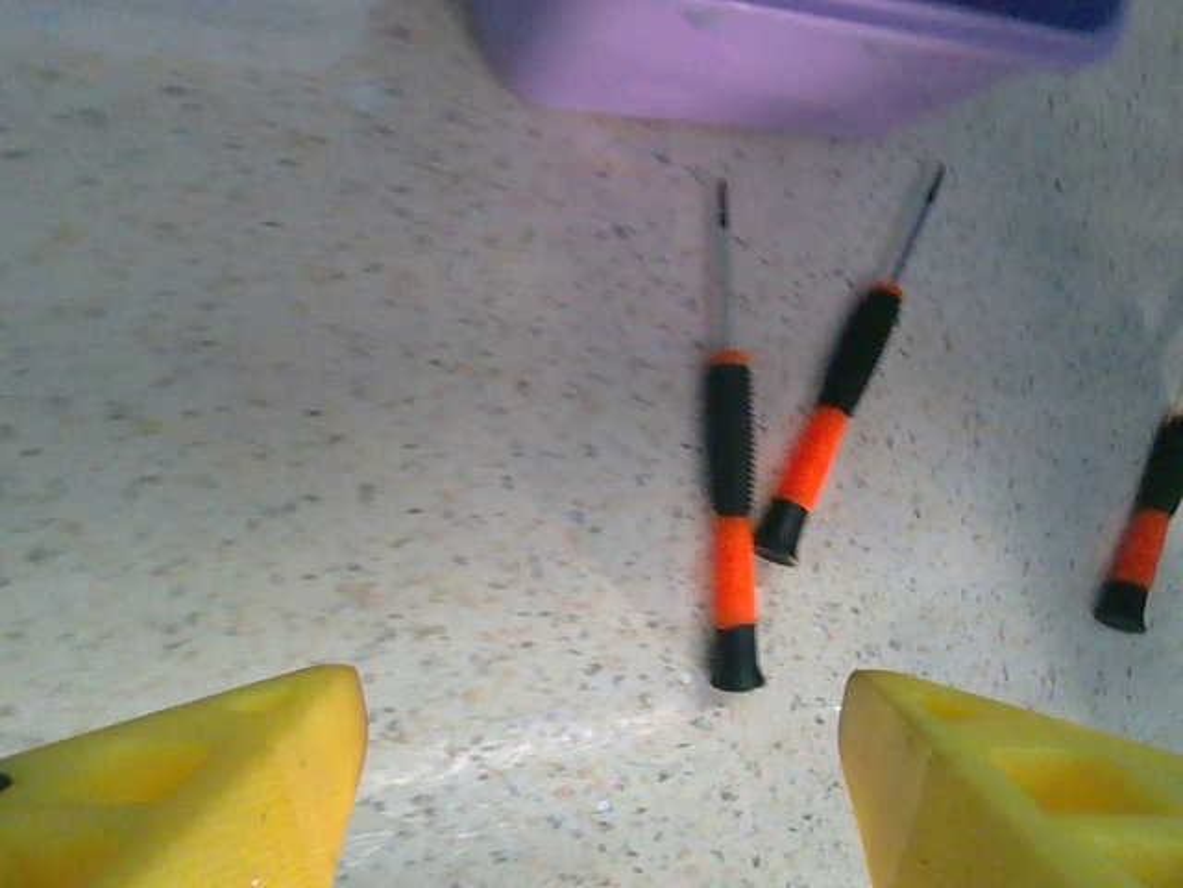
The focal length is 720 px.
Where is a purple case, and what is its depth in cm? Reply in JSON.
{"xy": [856, 69], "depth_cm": 16.5}
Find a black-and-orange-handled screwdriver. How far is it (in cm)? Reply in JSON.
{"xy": [1128, 587], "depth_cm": 27.4}
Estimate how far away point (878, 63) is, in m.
0.162
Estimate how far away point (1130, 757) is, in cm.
6.7
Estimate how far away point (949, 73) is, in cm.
16.9
